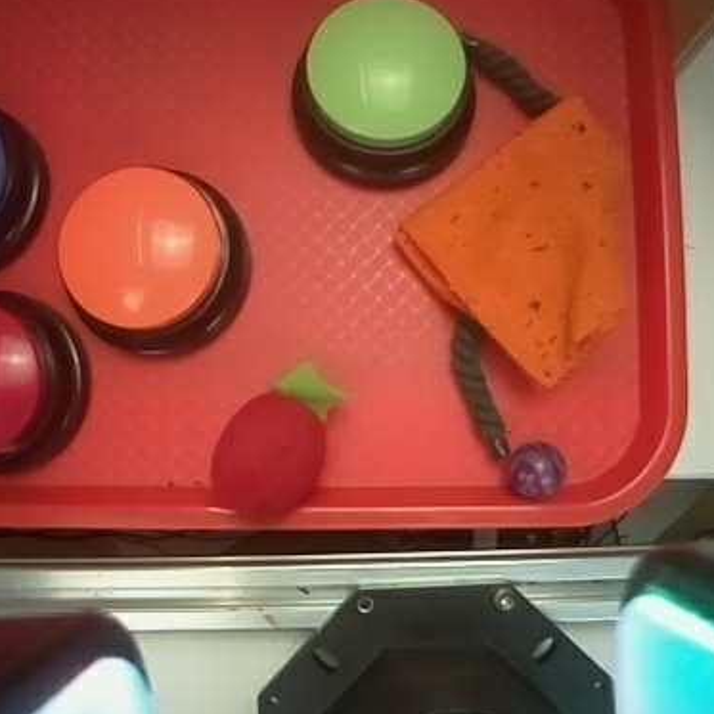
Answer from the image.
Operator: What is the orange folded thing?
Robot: A cloth.
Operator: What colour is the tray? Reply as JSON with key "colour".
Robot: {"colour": "red"}
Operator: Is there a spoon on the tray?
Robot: No, there isn't.
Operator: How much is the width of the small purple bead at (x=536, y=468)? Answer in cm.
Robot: 2.6
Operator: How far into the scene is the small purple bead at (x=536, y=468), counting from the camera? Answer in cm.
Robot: 28.1
